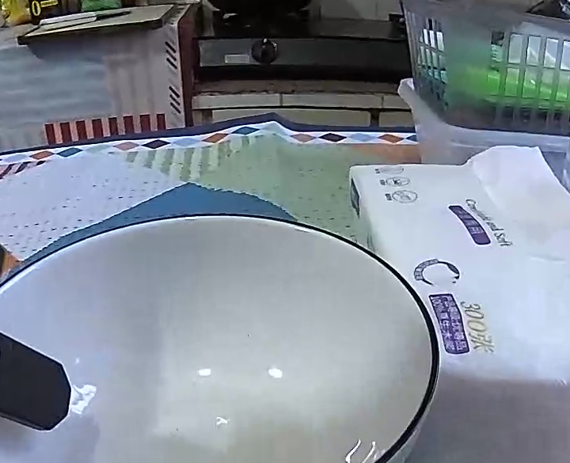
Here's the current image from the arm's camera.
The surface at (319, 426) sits 142 mm from the camera.
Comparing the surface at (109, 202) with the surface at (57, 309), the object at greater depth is the surface at (109, 202).
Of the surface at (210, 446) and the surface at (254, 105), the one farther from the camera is the surface at (254, 105).
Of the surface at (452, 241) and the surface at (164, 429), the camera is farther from the surface at (452, 241).
